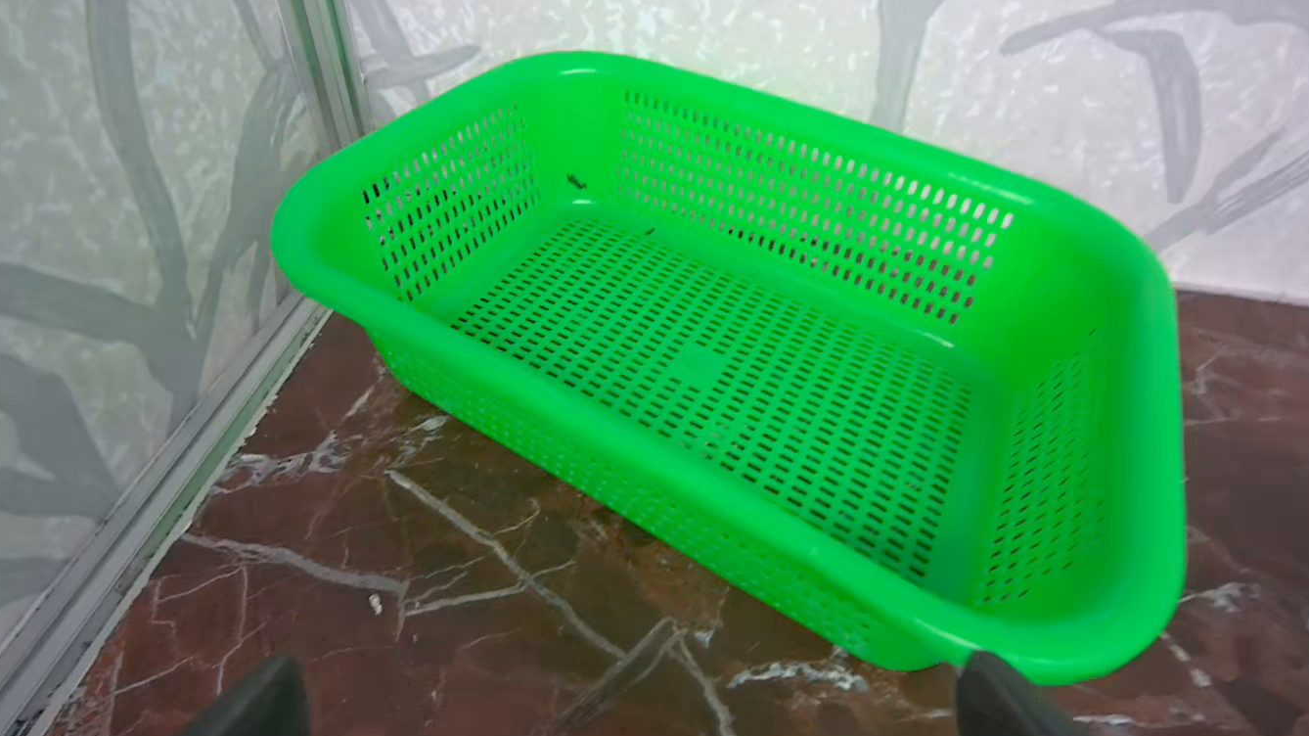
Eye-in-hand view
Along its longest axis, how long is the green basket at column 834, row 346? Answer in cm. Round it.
38cm or so.
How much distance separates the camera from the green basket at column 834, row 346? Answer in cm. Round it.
The camera is 39cm from the green basket at column 834, row 346.
